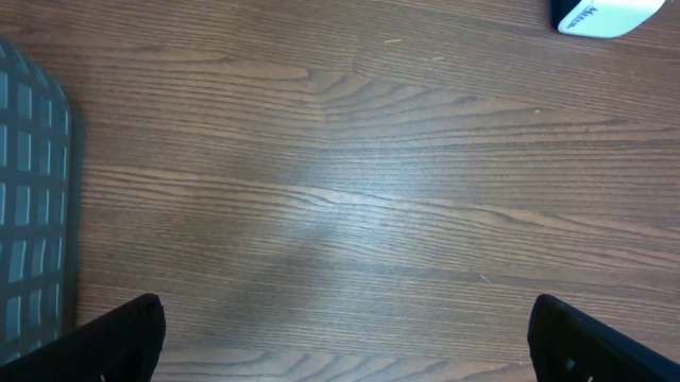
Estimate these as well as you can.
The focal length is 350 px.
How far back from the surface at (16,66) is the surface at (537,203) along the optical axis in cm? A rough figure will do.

15

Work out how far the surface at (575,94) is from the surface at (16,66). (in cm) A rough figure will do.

51

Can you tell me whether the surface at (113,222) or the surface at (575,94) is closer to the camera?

surface at (113,222)

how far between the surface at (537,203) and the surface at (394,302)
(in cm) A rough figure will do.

19

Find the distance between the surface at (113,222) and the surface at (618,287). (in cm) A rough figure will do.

54

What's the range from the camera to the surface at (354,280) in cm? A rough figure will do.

35

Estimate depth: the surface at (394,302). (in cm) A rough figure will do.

35

